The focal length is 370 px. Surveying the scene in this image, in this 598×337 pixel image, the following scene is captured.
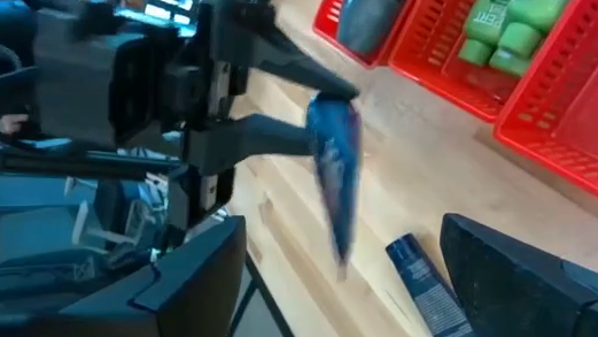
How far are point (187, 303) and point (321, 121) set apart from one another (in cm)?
11.5

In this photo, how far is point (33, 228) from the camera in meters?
2.83

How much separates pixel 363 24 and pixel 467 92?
99 mm

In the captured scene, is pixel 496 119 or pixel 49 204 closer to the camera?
pixel 496 119

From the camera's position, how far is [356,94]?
177 millimetres

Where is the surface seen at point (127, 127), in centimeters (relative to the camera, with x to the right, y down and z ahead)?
(-8.1, -1.9, 18.1)

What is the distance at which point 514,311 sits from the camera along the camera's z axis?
7.2cm

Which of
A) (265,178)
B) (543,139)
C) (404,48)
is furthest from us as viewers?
(265,178)

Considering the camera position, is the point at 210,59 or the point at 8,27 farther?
the point at 210,59

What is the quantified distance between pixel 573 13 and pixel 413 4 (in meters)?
0.12

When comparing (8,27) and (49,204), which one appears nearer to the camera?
(8,27)

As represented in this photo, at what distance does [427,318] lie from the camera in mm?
297

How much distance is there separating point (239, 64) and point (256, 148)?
0.04m

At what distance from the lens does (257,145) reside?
0.20 meters

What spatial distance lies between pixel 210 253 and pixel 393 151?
1.017ft

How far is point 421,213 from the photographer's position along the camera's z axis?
0.34m

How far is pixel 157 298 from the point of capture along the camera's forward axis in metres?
0.06

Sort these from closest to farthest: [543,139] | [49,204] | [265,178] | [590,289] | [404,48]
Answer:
[590,289]
[543,139]
[404,48]
[265,178]
[49,204]

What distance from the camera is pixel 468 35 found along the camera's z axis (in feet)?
0.94

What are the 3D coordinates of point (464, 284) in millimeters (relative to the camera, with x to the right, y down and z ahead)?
(41, 29, 91)

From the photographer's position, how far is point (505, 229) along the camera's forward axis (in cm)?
27.6

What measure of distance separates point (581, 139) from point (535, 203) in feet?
0.17

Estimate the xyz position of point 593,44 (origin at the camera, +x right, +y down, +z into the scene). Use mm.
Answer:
(184, -77, 224)
